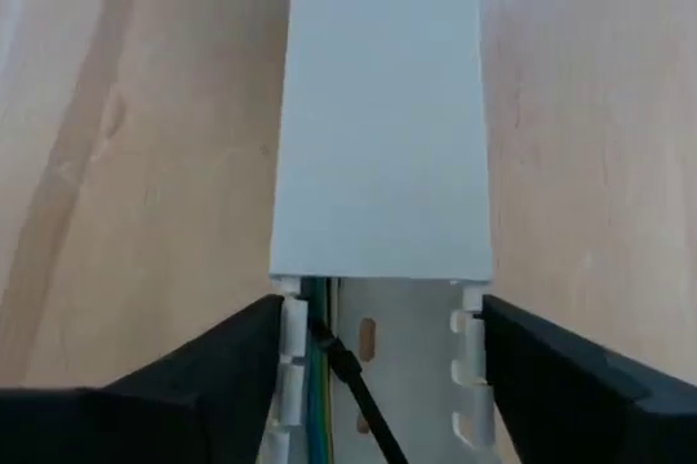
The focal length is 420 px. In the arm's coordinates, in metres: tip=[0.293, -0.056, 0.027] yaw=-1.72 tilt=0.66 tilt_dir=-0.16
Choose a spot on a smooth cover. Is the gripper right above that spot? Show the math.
Smooth cover: pixel (381, 142)
Spot straight below the gripper: (361, 321)
Error right in the picture ≈ 0.001 m
Error up in the picture ≈ 0.036 m
Picture right, in the arm's axes = (cos(yaw), sin(yaw)) = (cos(-1.72), sin(-1.72)) = (-0.149, -0.989)
Picture up, in the arm's axes = (-sin(yaw), cos(yaw)) = (0.989, -0.149)
Move = error right × picture right + error up × picture up = 0.001 × (-0.149, -0.989) + 0.036 × (0.989, -0.149) = (0.035, -0.006) m
New position = tip + move = (0.293, -0.056) + (0.035, -0.006) = (0.328, -0.062) m
Length of the move = √(0.035² + (-0.006)²) = 0.036 m
Lined up (within 0.02 m)? 0.036 ≥ 0.02, so no
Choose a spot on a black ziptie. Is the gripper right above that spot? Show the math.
Black ziptie: pixel (371, 407)
Spot straight below the gripper: (361, 321)
Error right in the picture ≈ 0.002 m
Error up in the picture ≈ -0.026 m
Picture right, in the arm's axes = (cos(yaw), sin(yaw)) = (cos(-1.72), sin(-1.72)) = (-0.149, -0.989)
Picture up, in the arm's axes = (-sin(yaw), cos(yaw)) = (0.989, -0.149)
Move = error right × picture right + error up × picture up = 0.002 × (-0.149, -0.989) + (-0.026) × (0.989, -0.149) = (-0.026, 0.002) m
New position = tip + move = (0.293, -0.056) + (-0.026, 0.002) = (0.267, -0.054) m
Length of the move = √((-0.026)² + 0.002²) = 0.026 m
Lined up (within 0.02 m)? 0.026 ≥ 0.02, so no
